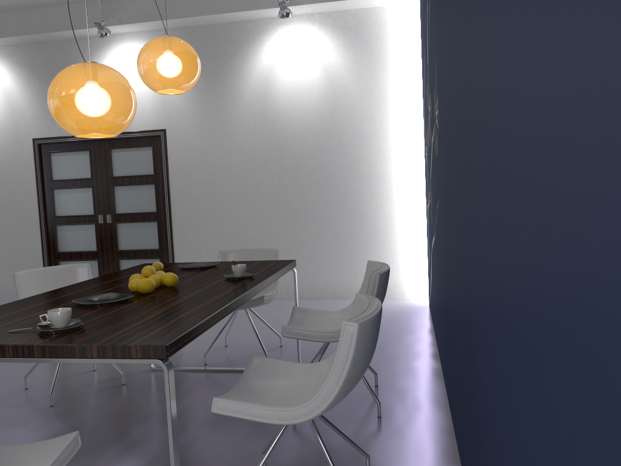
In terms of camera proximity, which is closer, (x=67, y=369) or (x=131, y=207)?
(x=67, y=369)

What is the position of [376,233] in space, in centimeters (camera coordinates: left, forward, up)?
(-74, 601, 0)

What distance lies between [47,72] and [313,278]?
409 cm

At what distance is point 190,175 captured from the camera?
20.8 feet

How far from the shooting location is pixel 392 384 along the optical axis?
341cm

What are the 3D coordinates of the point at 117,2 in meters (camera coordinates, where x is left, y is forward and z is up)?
(2.15, 6.00, 2.57)

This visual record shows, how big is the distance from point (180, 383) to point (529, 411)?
3035mm

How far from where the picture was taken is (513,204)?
1.03 meters

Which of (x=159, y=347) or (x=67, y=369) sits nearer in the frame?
(x=159, y=347)

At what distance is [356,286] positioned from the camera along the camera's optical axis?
6104mm

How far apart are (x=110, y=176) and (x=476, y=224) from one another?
5791 mm

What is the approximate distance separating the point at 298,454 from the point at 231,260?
2.08 meters

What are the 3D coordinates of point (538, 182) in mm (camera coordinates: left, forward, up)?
(-353, 832, 77)

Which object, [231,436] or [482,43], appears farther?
[231,436]

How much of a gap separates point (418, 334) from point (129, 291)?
2637 millimetres

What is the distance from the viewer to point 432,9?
336 centimetres

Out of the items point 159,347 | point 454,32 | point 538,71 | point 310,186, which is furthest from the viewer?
point 310,186

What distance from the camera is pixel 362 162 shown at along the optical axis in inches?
235

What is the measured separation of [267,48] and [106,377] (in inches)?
155

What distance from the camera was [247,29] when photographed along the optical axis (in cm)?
607

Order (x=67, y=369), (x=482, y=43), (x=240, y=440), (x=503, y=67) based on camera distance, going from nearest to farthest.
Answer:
(x=503, y=67), (x=482, y=43), (x=240, y=440), (x=67, y=369)

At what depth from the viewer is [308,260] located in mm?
6176

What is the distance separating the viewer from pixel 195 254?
641 cm
